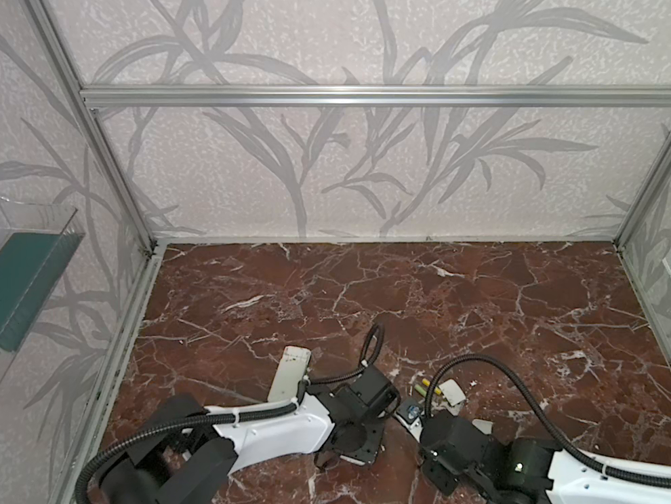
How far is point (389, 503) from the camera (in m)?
0.852
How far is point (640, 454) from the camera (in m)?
0.906
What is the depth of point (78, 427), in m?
0.994
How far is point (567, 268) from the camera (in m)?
1.200
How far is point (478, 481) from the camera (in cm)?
61.3
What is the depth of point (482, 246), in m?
1.246
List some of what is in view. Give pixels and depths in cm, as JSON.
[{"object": "white battery cover", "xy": [451, 390], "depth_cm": 98.5}]
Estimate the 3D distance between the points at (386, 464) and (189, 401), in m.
0.498
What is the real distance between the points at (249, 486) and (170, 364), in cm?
31.3
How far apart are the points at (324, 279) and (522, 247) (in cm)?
50.1
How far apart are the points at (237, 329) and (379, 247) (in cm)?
39.9
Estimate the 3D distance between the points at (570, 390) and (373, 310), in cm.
43.4
